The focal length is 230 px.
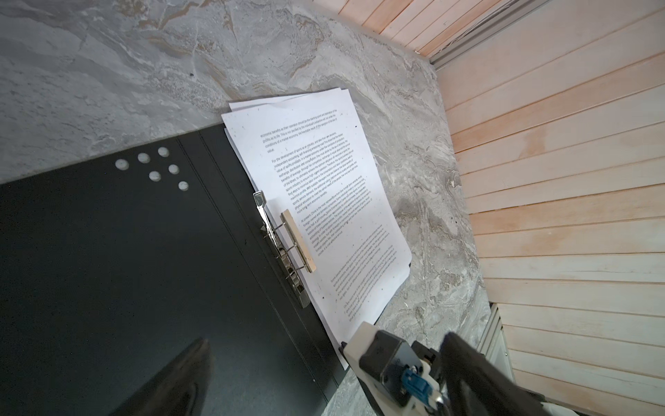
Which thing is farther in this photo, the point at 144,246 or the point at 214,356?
the point at 214,356

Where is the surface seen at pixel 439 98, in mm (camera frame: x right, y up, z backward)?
(321, 303, -658)

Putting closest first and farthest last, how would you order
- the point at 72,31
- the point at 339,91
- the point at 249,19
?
the point at 72,31, the point at 249,19, the point at 339,91

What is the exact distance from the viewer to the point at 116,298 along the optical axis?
0.540ft

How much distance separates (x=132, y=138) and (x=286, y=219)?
141mm

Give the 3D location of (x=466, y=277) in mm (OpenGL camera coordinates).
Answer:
(368, -156, -609)

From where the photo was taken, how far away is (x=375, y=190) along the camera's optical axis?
15.26 inches

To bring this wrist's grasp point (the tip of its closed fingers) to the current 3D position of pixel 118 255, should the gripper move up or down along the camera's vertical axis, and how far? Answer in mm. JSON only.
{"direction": "up", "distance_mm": 22}

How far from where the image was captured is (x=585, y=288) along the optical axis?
23.63 inches

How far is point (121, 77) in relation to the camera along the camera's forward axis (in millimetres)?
186

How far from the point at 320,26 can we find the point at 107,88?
0.982 feet

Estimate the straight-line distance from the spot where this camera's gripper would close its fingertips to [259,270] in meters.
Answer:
0.16

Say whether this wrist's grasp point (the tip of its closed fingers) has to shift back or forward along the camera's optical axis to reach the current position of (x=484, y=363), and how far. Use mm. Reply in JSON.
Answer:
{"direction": "back", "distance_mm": 20}

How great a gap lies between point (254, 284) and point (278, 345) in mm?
65

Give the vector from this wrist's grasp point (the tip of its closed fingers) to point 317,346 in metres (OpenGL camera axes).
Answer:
(-0.010, -0.093, -0.177)

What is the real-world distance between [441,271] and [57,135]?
58.9 centimetres

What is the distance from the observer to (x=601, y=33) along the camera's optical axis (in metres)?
0.49

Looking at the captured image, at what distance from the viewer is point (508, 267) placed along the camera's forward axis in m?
0.71

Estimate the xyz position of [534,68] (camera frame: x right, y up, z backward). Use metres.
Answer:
(0.515, 0.335, -0.573)

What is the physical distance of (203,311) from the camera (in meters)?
0.20

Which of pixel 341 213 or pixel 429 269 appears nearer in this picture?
pixel 341 213

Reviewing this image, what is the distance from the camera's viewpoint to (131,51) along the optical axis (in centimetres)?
19.3

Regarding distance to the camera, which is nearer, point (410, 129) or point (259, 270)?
point (259, 270)

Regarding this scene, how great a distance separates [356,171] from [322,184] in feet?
0.25

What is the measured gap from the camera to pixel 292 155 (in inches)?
11.27

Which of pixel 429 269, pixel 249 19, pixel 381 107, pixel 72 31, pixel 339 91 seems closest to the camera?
pixel 72 31

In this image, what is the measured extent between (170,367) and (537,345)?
38.70 inches
